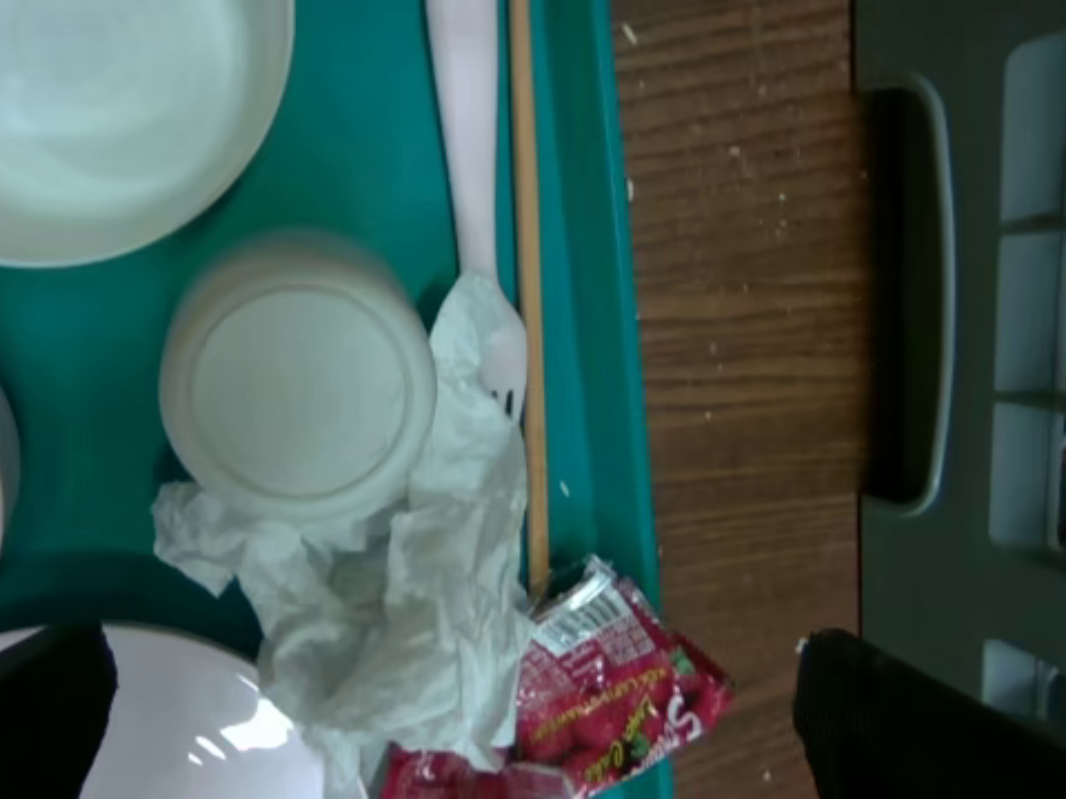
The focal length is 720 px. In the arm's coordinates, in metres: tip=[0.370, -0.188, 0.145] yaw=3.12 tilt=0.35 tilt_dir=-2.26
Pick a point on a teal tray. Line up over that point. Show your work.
Teal tray: at (67, 325)
Spot straight below the gripper: (388, 503)
Error right in the image ≈ -0.085 m
Error up in the image ≈ 0.032 m
Image right, in the arm's axes = (cos(yaw), sin(yaw)) = (cos(3.12), sin(3.12)) = (-1.000, 0.022)
Image up, in the arm's axes = (-sin(yaw), cos(yaw)) = (-0.022, -1.000)
Move = error right × image right + error up × image up = -0.085 × (-1.000, 0.022) + 0.032 × (-0.022, -1.000) = (0.084, -0.034) m
New position = tip + move = (0.370, -0.188) + (0.084, -0.034) = (0.454, -0.222) m
Length of the move = √(0.084² + (-0.034)²) = 0.091 m
Lined up to begin with (within 0.02 m)? 0.091 ≥ 0.02, so no
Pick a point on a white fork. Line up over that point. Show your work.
White fork: at (471, 36)
Spot straight below the gripper: (388, 503)
Error right in the image ≈ 0.035 m
Error up in the image ≈ 0.118 m
Image right, in the arm's axes = (cos(yaw), sin(yaw)) = (cos(3.12), sin(3.12)) = (-1.000, 0.022)
Image up, in the arm's axes = (-sin(yaw), cos(yaw)) = (-0.022, -1.000)
Move = error right × image right + error up × image up = 0.035 × (-1.000, 0.022) + 0.118 × (-0.022, -1.000) = (-0.038, -0.117) m
New position = tip + move = (0.370, -0.188) + (-0.038, -0.117) = (0.332, -0.305) m
Length of the move = √((-0.038)² + (-0.117)²) = 0.123 m
Lined up to begin with (within 0.02 m)? 0.123 ≥ 0.02, so no
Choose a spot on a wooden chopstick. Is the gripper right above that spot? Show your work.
Wooden chopstick: at (523, 32)
Spot straight below the gripper: (388, 503)
Error right in the image ≈ 0.050 m
Error up in the image ≈ 0.120 m
Image right, in the arm's axes = (cos(yaw), sin(yaw)) = (cos(3.12), sin(3.12)) = (-1.000, 0.022)
Image up, in the arm's axes = (-sin(yaw), cos(yaw)) = (-0.022, -1.000)
Move = error right × image right + error up × image up = 0.050 × (-1.000, 0.022) + 0.120 × (-0.022, -1.000) = (-0.053, -0.119) m
New position = tip + move = (0.370, -0.188) + (-0.053, -0.119) = (0.317, -0.307) m
Length of the move = √((-0.053)² + (-0.119)²) = 0.130 m
Lined up (within 0.02 m)? 0.130 ≥ 0.02, so no
